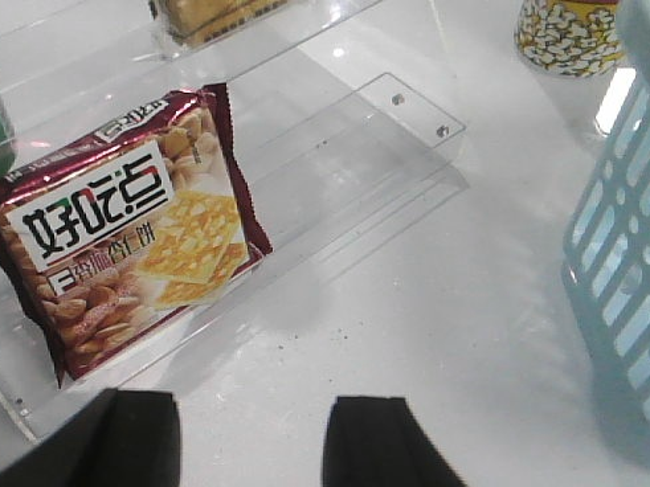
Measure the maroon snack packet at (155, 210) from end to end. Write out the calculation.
Physical span ≈ 13.4 cm
Opposite edges: (16, 291), (236, 165)
Span in pixels = √((236 - 16)² + (291 - 165)²) = 254 px
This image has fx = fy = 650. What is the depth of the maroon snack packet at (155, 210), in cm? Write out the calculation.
Distance = focal length × physical span / span in pixels = 650 × 13.4 / 254 = 34.3 cm
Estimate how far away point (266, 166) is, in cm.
47.9
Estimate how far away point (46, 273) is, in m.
0.316
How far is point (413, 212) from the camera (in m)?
0.455
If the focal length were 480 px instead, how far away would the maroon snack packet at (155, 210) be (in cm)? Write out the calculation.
Distance = focal length × physical span / span in pixels = 480 × 13.4 / 254 = 25.3 cm
